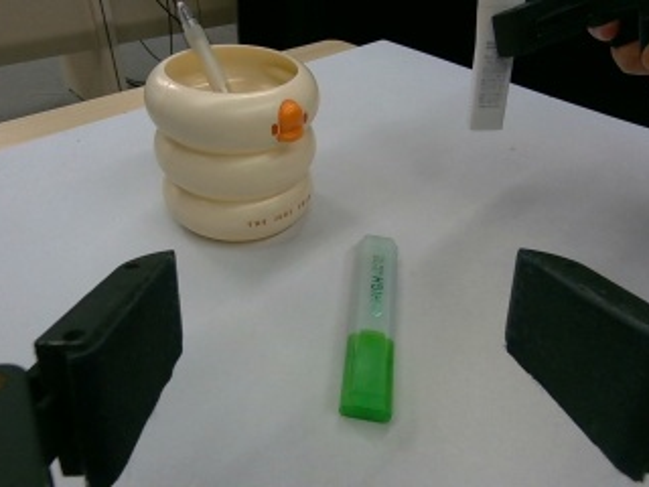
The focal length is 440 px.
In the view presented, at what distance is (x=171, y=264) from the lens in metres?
0.09

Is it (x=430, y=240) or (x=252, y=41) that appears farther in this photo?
(x=252, y=41)

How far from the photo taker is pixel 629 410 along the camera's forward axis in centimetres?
7.0

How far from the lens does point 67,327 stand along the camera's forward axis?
6.5 centimetres

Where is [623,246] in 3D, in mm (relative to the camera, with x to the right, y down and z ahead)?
(215, 2, 322)

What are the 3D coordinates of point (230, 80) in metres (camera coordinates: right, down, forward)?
(-0.063, -0.109, 0.292)

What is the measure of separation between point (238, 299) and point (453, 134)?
287 mm

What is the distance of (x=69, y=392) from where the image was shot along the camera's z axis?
0.202ft

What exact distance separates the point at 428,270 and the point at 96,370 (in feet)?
0.81

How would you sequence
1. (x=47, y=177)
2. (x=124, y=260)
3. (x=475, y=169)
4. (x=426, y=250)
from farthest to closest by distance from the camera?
(x=475, y=169) → (x=47, y=177) → (x=426, y=250) → (x=124, y=260)

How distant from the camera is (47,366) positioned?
61mm

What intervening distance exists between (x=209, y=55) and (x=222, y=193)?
0.09 meters

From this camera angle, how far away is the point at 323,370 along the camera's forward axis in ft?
0.74

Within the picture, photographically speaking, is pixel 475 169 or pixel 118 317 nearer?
pixel 118 317

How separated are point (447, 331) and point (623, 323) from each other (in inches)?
7.28

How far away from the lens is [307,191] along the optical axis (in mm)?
299

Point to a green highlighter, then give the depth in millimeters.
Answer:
(372,323), 233 millimeters

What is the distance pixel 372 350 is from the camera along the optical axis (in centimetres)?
22.0
